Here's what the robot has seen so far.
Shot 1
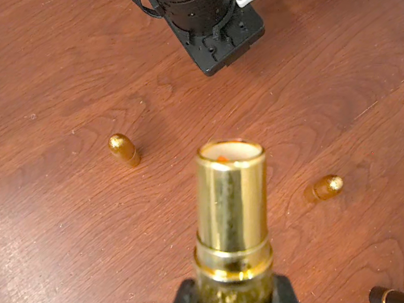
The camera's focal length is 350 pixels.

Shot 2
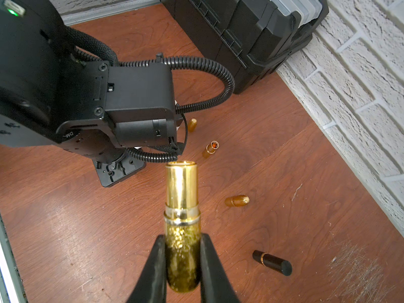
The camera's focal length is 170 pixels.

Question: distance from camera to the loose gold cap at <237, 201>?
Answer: ~12.7 in

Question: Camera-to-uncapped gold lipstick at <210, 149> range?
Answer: ~13.6 in

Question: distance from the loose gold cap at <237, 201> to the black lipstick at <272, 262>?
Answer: ~4.1 in

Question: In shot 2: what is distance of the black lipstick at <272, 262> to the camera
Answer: ~11.8 in

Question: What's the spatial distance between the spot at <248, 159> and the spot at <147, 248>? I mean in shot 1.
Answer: ~12.0 in

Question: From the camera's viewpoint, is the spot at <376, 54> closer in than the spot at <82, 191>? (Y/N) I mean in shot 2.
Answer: N

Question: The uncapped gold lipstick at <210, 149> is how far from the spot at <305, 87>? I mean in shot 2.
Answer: ~14.5 in

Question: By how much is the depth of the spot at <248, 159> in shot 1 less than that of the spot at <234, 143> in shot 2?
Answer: 13.6 in

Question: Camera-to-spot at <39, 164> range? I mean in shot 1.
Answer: ~14.8 in

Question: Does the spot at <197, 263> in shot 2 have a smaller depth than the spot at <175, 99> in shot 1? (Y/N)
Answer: Y

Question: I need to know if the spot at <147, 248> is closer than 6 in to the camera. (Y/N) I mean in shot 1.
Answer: N

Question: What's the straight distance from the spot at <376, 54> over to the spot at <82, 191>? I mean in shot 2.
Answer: ~25.2 in

